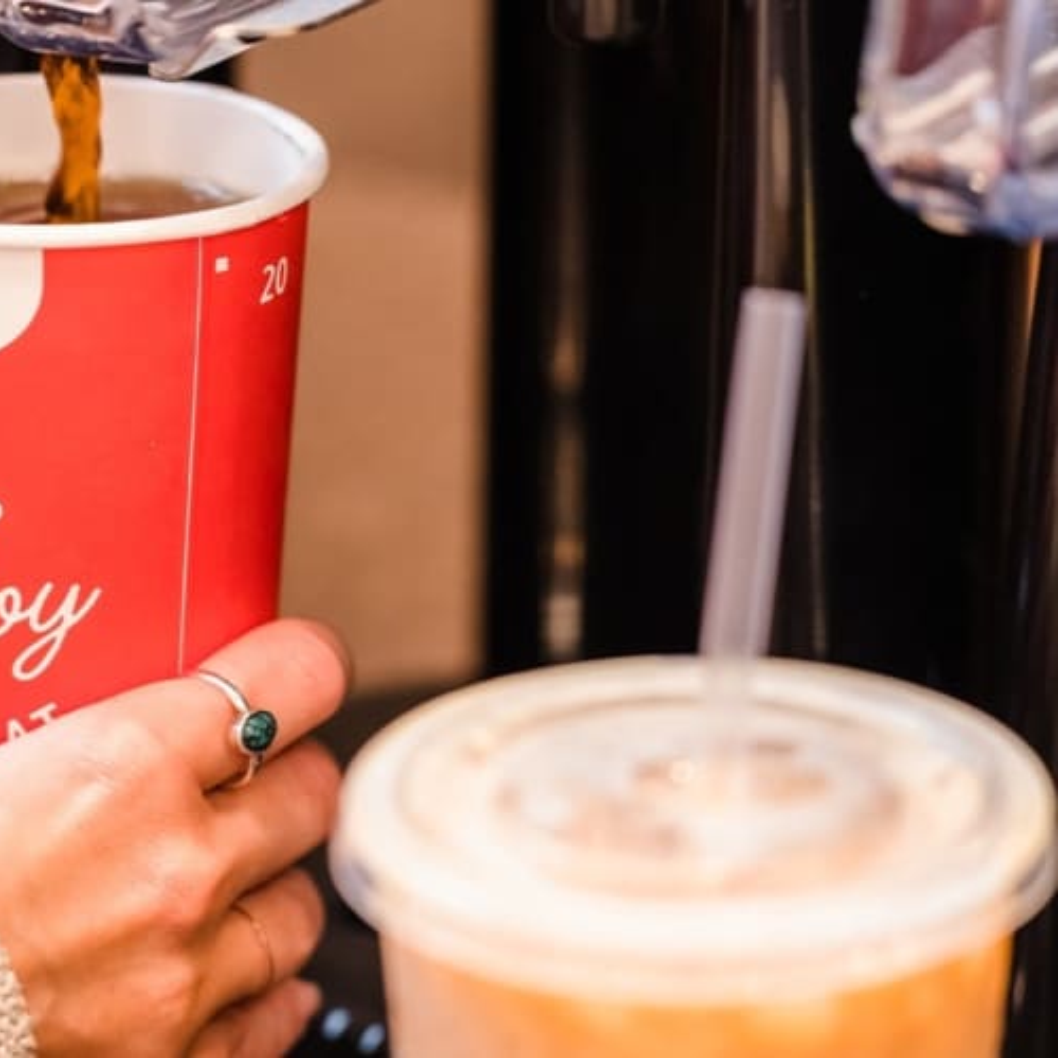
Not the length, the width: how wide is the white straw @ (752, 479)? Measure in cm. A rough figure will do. 1cm
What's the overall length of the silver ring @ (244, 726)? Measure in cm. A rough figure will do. 2cm
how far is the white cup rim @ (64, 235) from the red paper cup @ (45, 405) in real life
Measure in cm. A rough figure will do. 3cm
